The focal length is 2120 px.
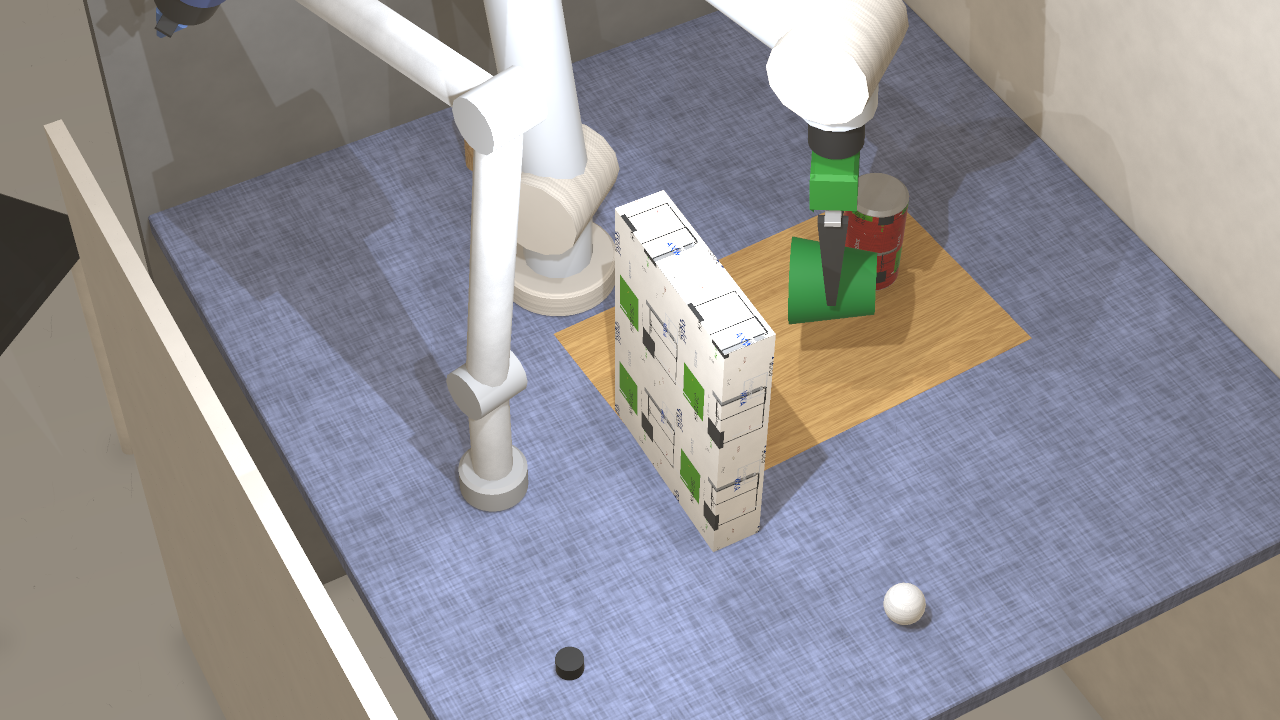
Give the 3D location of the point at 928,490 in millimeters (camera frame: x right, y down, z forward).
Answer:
(289, 131, 2127)

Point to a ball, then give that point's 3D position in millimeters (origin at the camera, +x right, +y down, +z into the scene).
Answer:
(904, 603), at (249, 229, 1993)

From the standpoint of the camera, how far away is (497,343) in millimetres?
1925

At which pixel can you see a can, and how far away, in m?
[879, 223], 2.222 m

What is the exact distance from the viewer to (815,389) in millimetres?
2213

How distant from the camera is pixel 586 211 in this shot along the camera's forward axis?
2.183 m

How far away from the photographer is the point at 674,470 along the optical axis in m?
2.089

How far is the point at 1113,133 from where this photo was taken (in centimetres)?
234.2

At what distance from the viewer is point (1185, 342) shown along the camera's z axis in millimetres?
2261

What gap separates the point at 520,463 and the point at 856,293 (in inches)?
14.71

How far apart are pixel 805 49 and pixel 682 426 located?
38.7 centimetres

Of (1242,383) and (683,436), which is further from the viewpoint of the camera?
(1242,383)

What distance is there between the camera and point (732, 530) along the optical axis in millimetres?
2063

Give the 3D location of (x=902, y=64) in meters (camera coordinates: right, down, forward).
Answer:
(0.316, -0.356, 2.552)

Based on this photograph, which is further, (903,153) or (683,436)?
(903,153)

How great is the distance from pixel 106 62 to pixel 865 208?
31.64 inches

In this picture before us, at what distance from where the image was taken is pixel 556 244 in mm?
2198

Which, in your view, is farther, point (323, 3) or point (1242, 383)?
point (1242, 383)

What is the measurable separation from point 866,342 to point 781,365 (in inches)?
3.85
